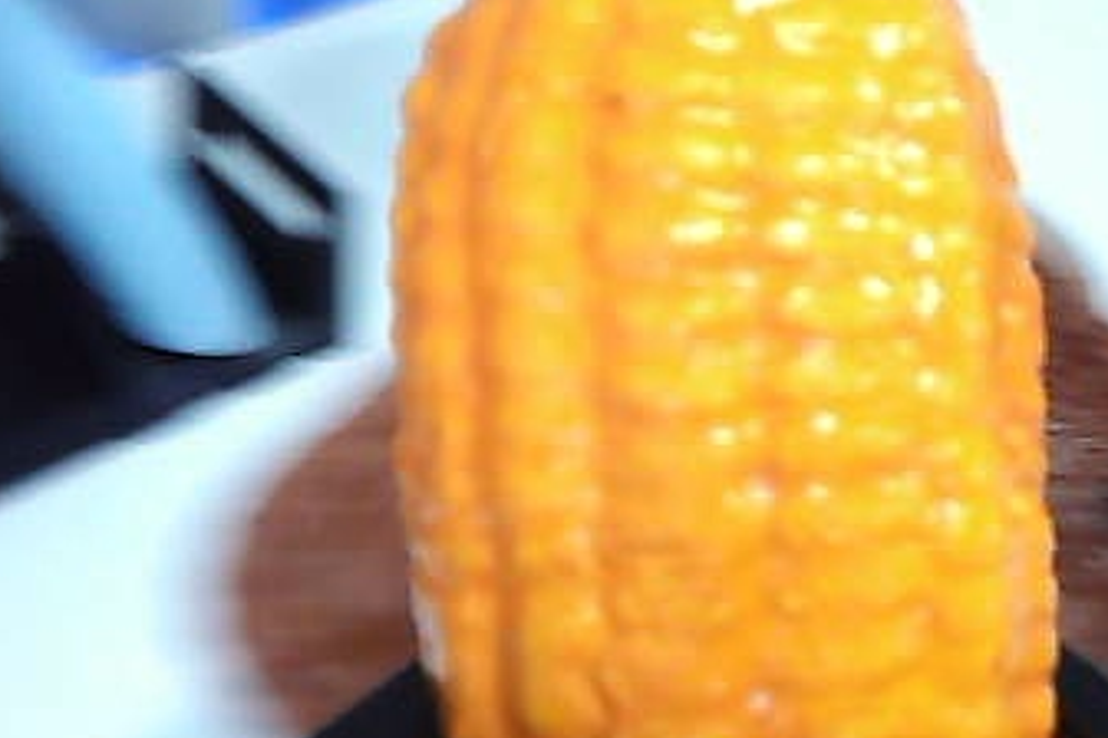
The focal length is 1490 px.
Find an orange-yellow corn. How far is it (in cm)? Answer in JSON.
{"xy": [723, 532], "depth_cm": 9.1}
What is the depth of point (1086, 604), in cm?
51.4
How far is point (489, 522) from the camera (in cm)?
9.5
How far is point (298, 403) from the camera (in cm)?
61.3
